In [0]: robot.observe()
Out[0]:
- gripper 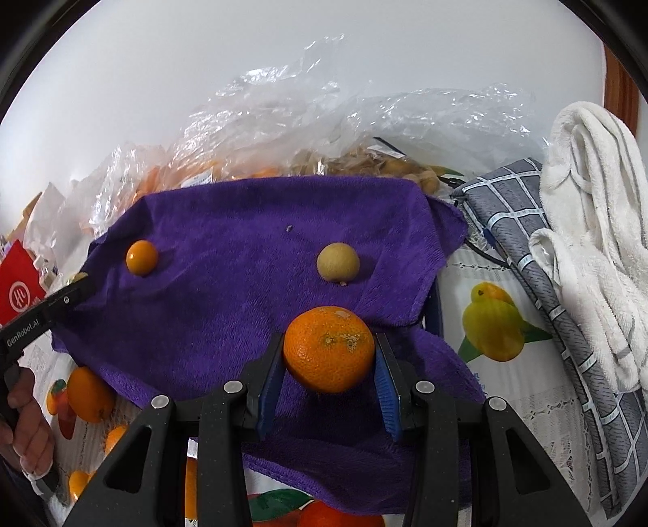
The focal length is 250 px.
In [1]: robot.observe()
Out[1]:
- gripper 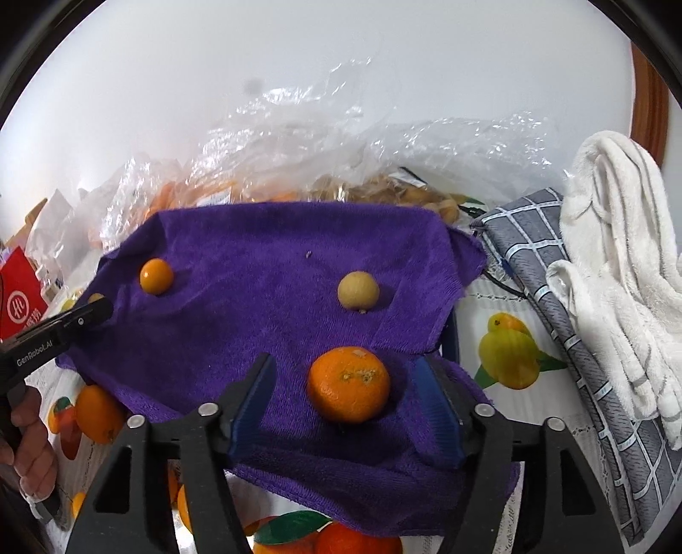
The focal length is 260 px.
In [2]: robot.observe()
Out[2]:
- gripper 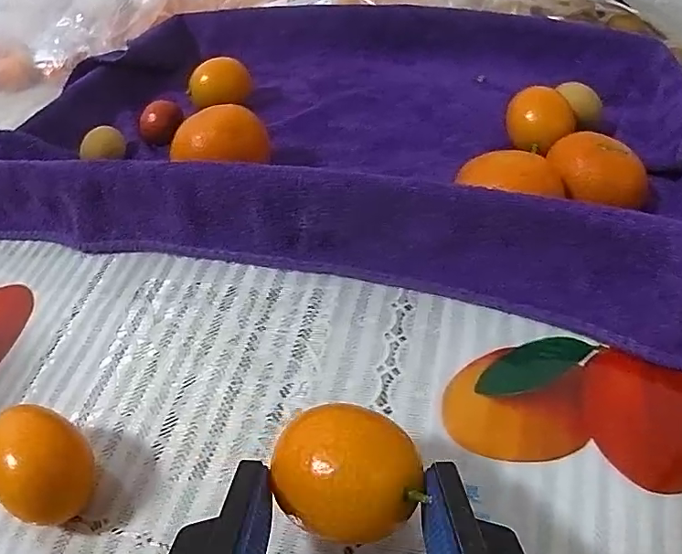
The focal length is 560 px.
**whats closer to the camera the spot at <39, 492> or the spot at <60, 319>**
The spot at <39, 492>

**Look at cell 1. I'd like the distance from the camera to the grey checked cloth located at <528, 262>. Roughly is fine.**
Approximately 17 cm

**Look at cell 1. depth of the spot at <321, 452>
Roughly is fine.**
Approximately 11 cm

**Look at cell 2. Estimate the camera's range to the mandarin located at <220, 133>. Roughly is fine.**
Approximately 22 cm

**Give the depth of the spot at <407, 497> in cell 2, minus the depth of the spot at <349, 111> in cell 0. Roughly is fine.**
-9 cm

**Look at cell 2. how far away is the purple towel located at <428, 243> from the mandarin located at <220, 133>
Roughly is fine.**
Approximately 10 cm

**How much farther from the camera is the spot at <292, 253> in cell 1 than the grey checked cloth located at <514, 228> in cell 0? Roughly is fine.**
8 cm

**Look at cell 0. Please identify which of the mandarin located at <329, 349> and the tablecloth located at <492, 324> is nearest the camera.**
The mandarin

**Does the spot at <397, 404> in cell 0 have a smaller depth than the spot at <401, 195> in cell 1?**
Yes

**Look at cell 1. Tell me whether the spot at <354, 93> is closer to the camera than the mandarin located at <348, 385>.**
No

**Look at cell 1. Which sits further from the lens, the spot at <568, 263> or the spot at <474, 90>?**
The spot at <474, 90>

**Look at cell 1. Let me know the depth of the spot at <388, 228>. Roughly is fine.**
Approximately 22 cm

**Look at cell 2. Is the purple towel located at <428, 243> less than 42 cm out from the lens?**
Yes

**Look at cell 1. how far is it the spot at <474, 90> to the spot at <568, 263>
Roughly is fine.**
Approximately 20 cm

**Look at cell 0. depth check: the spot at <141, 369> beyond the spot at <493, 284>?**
No

